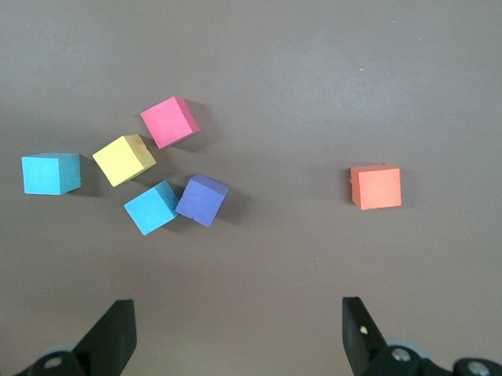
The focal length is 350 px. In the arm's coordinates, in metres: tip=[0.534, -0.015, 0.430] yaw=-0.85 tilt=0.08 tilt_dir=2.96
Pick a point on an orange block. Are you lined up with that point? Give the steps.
Orange block: pixel (374, 182)
Where the gripper would land: (269, 167)
Offset right in the picture ≈ 0.160 m
Offset up in the picture ≈ -0.014 m
Picture right, in the arm's axes = (cos(yaw), sin(yaw)) = (cos(-0.85), sin(-0.85)) = (0.660, -0.751)
Picture up, in the arm's axes = (-sin(yaw), cos(yaw)) = (0.751, 0.660)
Move = offset right × picture right + offset up × picture up = 0.160 × (0.660, -0.751) + (-0.014) × (0.751, 0.660) = (0.095, -0.129) m
Goal = tip + move = (0.534, -0.015) + (0.095, -0.129) = (0.629, -0.144) m
Length of the move = √(0.095² + (-0.129)²) = 0.160 m
Lined up (within 0.02 m)? 0.160 ≥ 0.02, so no
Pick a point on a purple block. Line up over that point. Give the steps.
Purple block: pixel (202, 198)
Where the gripper would land: (269, 167)
Offset right in the picture ≈ -0.102 m
Offset up in the picture ≈ -0.039 m
Picture right, in the arm's axes = (cos(yaw), sin(yaw)) = (cos(-0.85), sin(-0.85)) = (0.660, -0.751)
Picture up, in the arm's axes = (-sin(yaw), cos(yaw)) = (0.751, 0.660)
Move = offset right × picture right + offset up × picture up = -0.102 × (0.660, -0.751) + (-0.039) × (0.751, 0.660) = (-0.097, 0.051) m
Goal = tip + move = (0.534, -0.015) + (-0.097, 0.051) = (0.437, 0.036) m
Length of the move = √((-0.097)² + 0.051²) = 0.110 m
Lined up already (within 0.02 m)? 0.110 ≥ 0.02, so no
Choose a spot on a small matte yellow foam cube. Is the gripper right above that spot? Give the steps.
Small matte yellow foam cube: pixel (126, 158)
Where the gripper would land: (269, 167)
Offset right in the picture ≈ -0.218 m
Offset up in the picture ≈ 0.023 m
Picture right, in the arm's axes = (cos(yaw), sin(yaw)) = (cos(-0.85), sin(-0.85)) = (0.660, -0.751)
Picture up, in the arm's axes = (-sin(yaw), cos(yaw)) = (0.751, 0.660)
Move = offset right × picture right + offset up × picture up = -0.218 × (0.660, -0.751) + 0.023 × (0.751, 0.660) = (-0.127, 0.179) m
Goal = tip + move = (0.534, -0.015) + (-0.127, 0.179) = (0.407, 0.164) m
Length of the move = √((-0.127)² + 0.179²) = 0.219 m
Lined up (within 0.02 m)? 0.219 ≥ 0.02, so no
